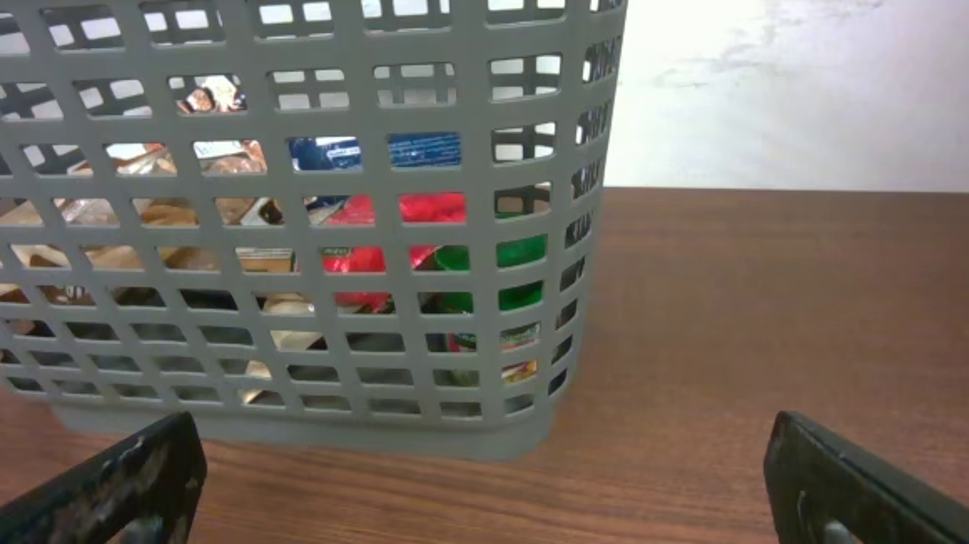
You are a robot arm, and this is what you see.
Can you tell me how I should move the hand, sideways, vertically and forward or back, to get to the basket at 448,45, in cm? left: 1.3 centimeters, up: 5.7 centimeters, forward: 10.3 centimeters
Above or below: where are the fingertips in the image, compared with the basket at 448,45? below
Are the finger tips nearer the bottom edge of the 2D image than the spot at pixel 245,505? no
